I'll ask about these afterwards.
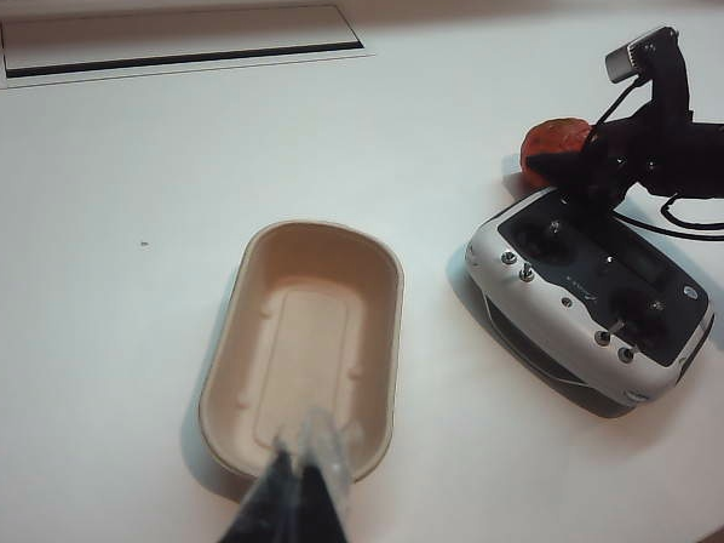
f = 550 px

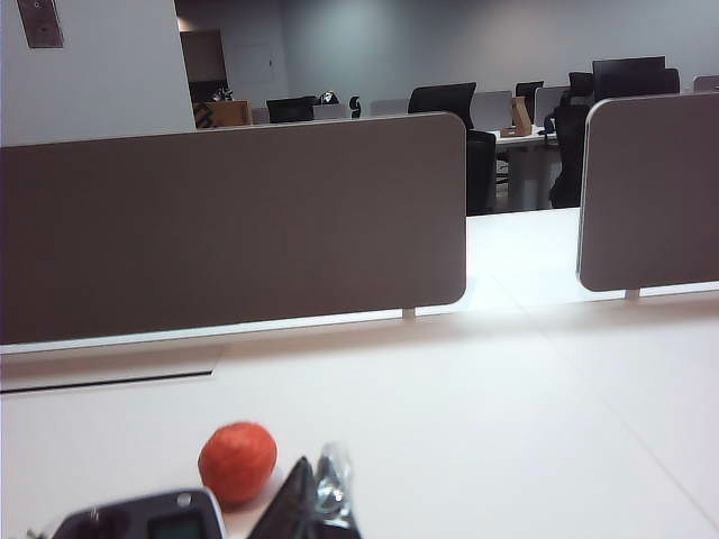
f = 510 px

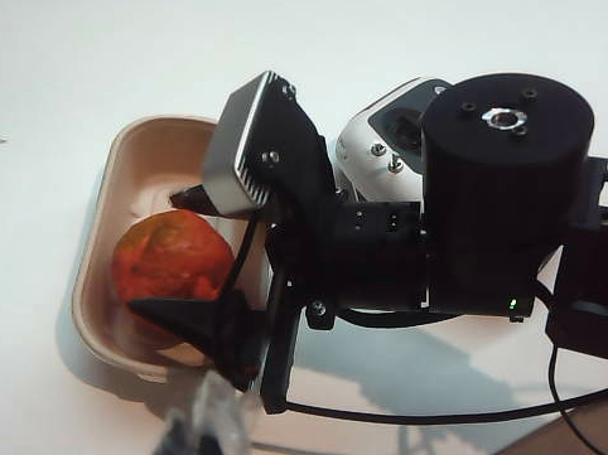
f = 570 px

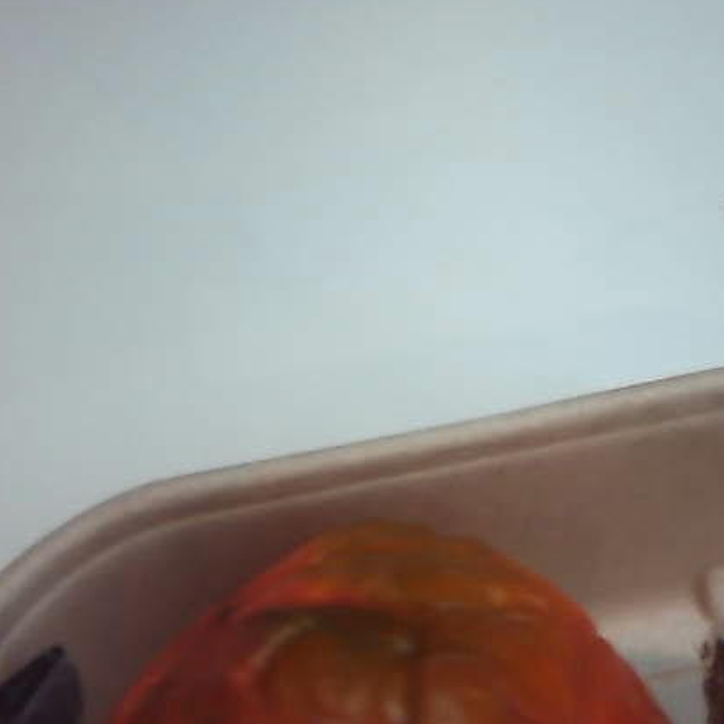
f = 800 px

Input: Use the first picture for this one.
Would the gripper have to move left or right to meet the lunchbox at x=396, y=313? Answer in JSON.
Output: {"estimate": "right"}
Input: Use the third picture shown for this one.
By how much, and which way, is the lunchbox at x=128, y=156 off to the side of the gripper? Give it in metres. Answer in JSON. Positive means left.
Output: {"left_m": 0.077}
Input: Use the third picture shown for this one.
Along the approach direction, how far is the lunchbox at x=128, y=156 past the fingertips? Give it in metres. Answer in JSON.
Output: {"estimate_m": 0.307}
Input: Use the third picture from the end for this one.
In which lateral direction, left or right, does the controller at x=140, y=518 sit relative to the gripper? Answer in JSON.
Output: {"estimate": "left"}
